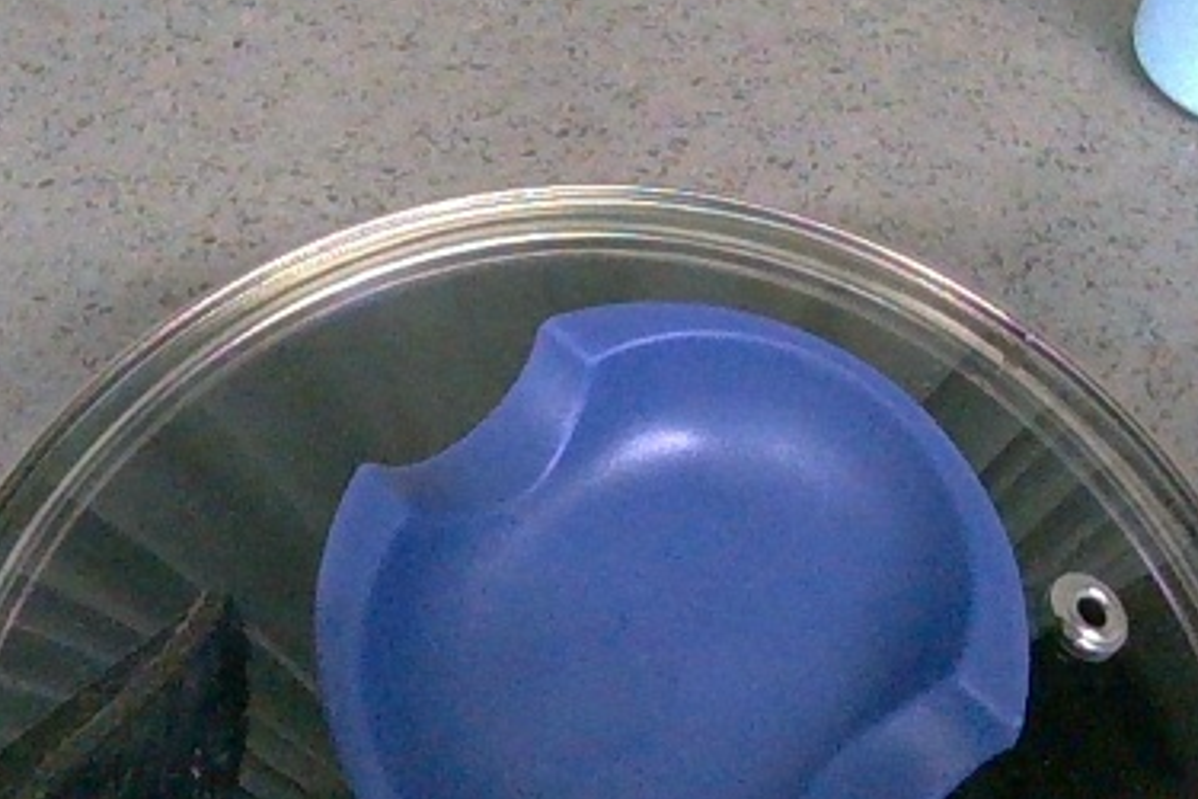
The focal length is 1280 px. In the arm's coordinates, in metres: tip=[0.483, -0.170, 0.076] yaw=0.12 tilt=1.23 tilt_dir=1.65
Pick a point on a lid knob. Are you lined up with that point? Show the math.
Lid knob: pixel (666, 631)
Going straight down, the gripper lands at: (732, 673)
Offset right in the image ~ -0.006 m
Offset up in the image ~ 0.004 m
Image right, in the arm's axes = (cos(yaw), sin(yaw)) = (cos(0.12), sin(0.12)) = (0.993, 0.120)
Image up, in the arm's axes = (-sin(yaw), cos(yaw)) = (-0.120, 0.993)
Move = offset right * image right + offset up * image up = -0.006 * (0.993, 0.120) + 0.004 * (-0.120, 0.993) = (-0.006, 0.003) m
Goal = tip + move = (0.483, -0.170) + (-0.006, 0.003) = (0.477, -0.167) m
Distance to move = sqrt((-0.006)**2 + 0.003**2) = 0.007 m
Lined up (within 0.02 m)? 0.007 < 0.02, so yes
